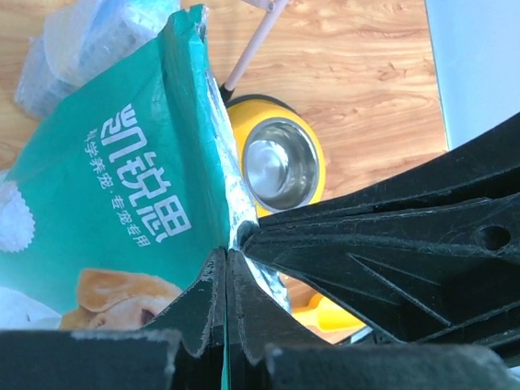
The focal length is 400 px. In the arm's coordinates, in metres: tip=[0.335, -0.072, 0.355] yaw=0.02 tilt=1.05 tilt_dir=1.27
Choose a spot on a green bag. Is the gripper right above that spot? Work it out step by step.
Green bag: at (97, 224)
Going straight down, the gripper lands at: (192, 254)
Gap right in the image ≈ -0.035 m
Gap up in the image ≈ 0.013 m
Image right, in the arm's axes = (cos(yaw), sin(yaw)) = (cos(0.02), sin(0.02)) = (1.000, 0.020)
Image up, in the arm's axes = (-sin(yaw), cos(yaw)) = (-0.020, 1.000)
Move = gap right × image right + gap up × image up = -0.035 × (1.000, 0.020) + 0.013 × (-0.020, 1.000) = (-0.035, 0.012) m
Goal = tip + move = (0.335, -0.072) + (-0.035, 0.012) = (0.300, -0.060) m
Distance to move = √((-0.035)² + 0.012²) = 0.037 m
Lined up (within 0.02 m)? 0.037 ≥ 0.02, so no
